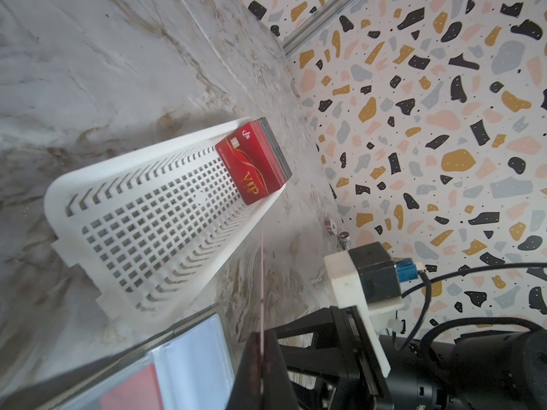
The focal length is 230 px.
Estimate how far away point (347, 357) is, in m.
0.182
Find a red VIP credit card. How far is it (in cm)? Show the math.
Position in the image: (252, 160)
Edge pixels: (230, 174), (279, 147)
Apparent size = √((279 − 230)² + (174 − 147)²) = 56 px
True size ≈ 7.4 cm
Depth = focal length × true size / apparent size = 230 × 7.4 / 56 = 30.4 cm
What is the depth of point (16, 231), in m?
0.135
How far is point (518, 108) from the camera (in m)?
0.503
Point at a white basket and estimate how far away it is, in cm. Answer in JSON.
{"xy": [149, 217], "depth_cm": 20.4}
